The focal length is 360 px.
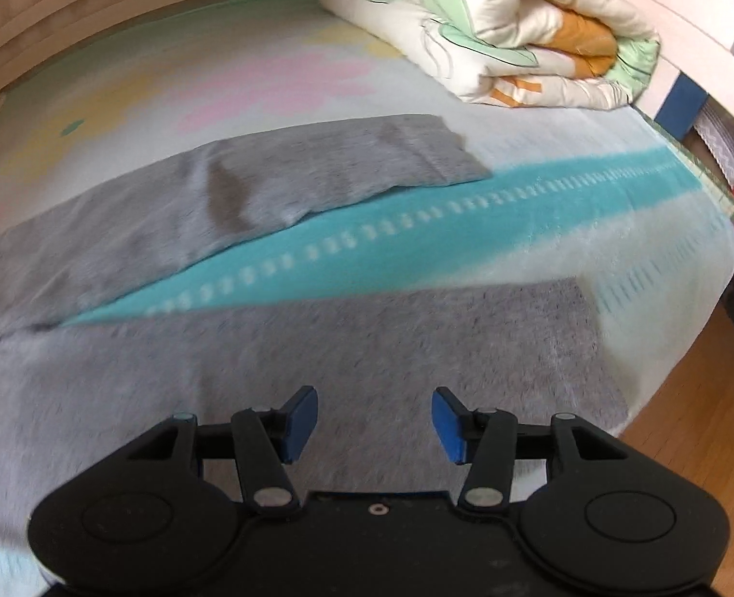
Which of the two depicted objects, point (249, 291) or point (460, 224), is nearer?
point (249, 291)

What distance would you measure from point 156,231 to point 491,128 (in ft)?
1.64

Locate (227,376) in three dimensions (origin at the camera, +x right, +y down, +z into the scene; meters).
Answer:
(-0.111, 0.060, 0.264)

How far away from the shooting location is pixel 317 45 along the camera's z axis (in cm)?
63.2

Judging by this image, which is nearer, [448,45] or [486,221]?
[486,221]

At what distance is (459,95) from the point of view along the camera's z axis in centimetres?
55.6

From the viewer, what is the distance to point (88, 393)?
0.23m

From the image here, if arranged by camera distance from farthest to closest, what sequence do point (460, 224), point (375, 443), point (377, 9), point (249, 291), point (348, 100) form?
point (377, 9) > point (348, 100) > point (460, 224) > point (249, 291) > point (375, 443)

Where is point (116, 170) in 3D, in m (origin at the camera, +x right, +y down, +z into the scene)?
(-0.358, -0.185, 0.396)

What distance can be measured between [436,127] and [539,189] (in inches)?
7.03

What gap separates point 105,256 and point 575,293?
0.51 metres

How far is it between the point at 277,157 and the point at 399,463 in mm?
360

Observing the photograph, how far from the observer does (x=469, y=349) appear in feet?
0.99

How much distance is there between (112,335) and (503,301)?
1.215 feet

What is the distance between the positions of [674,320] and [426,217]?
1.202ft

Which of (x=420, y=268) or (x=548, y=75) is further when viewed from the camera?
(x=548, y=75)

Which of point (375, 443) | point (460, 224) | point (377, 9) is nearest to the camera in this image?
point (375, 443)

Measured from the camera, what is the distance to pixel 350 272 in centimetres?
33.3

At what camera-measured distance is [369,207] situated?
381 millimetres

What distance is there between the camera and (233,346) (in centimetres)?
27.8

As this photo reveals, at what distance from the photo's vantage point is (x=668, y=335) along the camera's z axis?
335 millimetres

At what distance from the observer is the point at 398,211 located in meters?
0.38

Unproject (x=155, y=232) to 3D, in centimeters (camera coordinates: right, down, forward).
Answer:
(-22.8, -7.3, 33.4)
